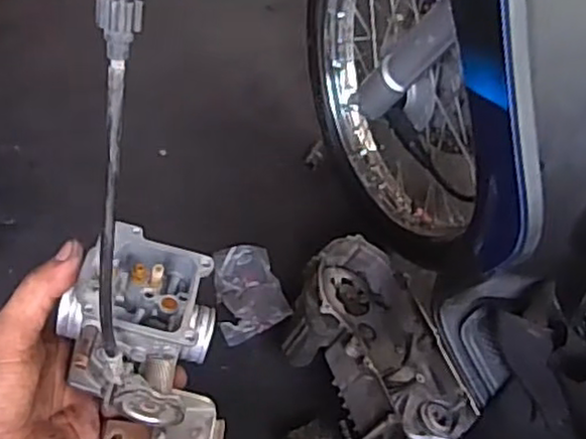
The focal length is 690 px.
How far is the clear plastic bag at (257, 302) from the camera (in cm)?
99.8
